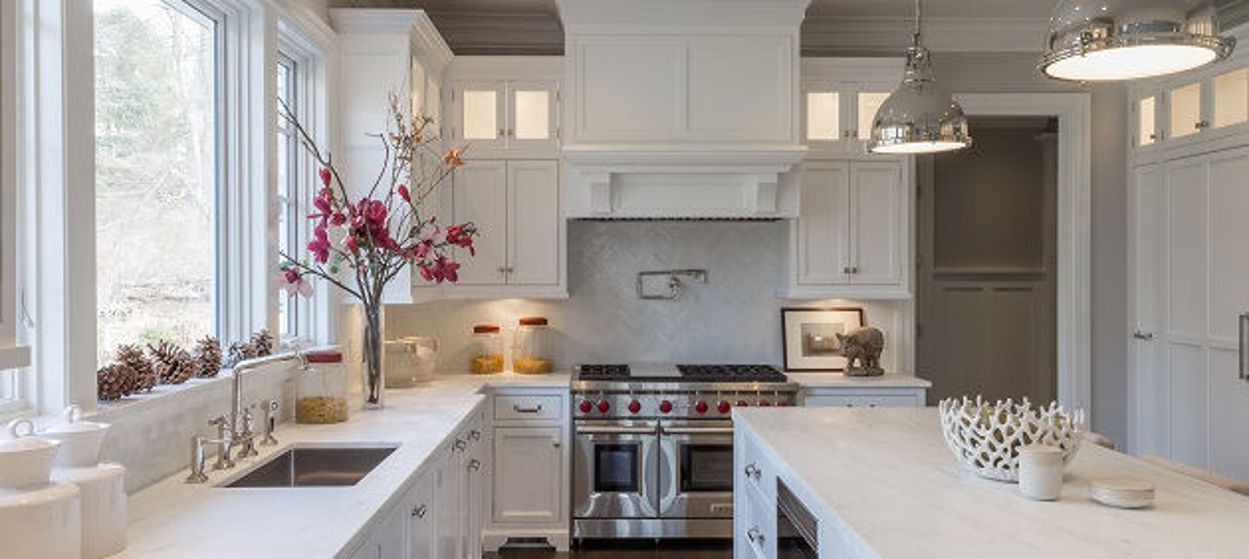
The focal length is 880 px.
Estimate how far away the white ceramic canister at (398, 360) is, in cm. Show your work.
Edges: (400, 340), (400, 387)
Actual size ≈ 22.4 cm
Apparent size = 387 - 340 = 47 px
Distance = focal length * actual size / apparent size = 880 * 22.4 / 47 = 419.4 cm
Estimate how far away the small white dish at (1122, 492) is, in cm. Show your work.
Edges: (1089, 491), (1155, 495)
Actual size ≈ 14.1 cm
Apparent size = sqrt((1155 - 1089)^2 + (495 - 491)^2) = 66 px
Distance = focal length * actual size / apparent size = 880 * 14.1 / 66 = 188.0 cm
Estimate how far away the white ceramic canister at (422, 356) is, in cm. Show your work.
Edges: (419, 336), (419, 382)
Actual size ≈ 23.1 cm
Apparent size = 382 - 336 = 46 px
Distance = focal length * actual size / apparent size = 880 * 23.1 / 46 = 441.9 cm
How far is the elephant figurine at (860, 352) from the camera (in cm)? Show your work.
Edges: (866, 326), (866, 374)
Actual size ≈ 25.7 cm
Apparent size = 374 - 326 = 48 px
Distance = focal length * actual size / apparent size = 880 * 25.7 / 48 = 471.2 cm
